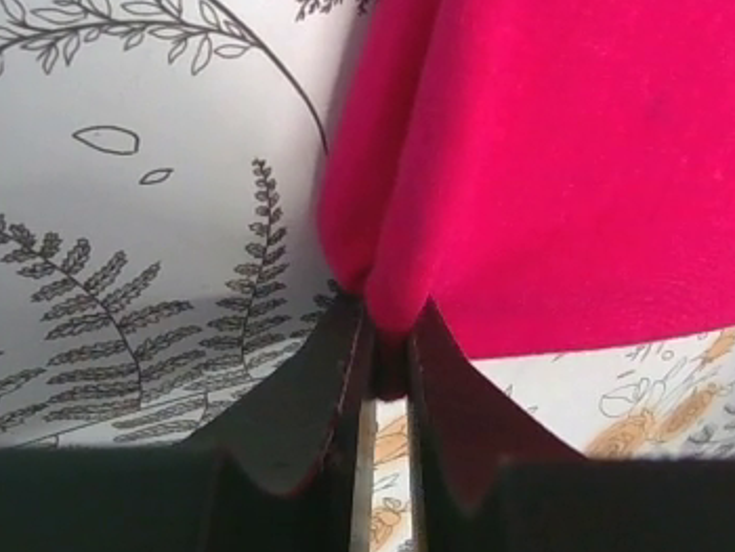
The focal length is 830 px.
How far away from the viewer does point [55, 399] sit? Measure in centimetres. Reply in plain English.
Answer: The depth is 12.8 cm.
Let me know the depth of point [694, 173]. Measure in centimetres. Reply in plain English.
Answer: Its depth is about 16.0 cm.
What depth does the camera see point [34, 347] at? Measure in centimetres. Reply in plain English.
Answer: I'd estimate 11.9 cm.
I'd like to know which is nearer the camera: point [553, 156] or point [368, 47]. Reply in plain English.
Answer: Point [368, 47] is closest.
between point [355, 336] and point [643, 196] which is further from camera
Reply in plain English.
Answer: Point [643, 196] is the farther one.
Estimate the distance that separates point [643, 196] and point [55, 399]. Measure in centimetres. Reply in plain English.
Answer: Just about 11.0 cm.
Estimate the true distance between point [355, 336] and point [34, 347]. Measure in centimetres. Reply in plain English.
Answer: Approximately 4.6 cm.
